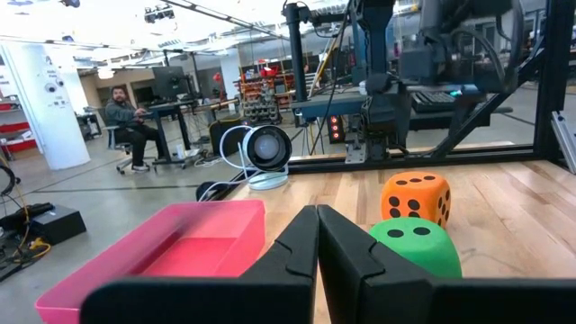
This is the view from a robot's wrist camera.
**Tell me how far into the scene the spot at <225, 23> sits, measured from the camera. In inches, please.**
198.7in

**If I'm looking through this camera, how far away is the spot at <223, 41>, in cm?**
517.4cm

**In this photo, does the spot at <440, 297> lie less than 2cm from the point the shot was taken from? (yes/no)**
No

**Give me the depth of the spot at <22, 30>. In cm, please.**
439.3cm

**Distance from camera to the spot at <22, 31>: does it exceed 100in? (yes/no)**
Yes

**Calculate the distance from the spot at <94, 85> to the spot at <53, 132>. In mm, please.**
1231mm

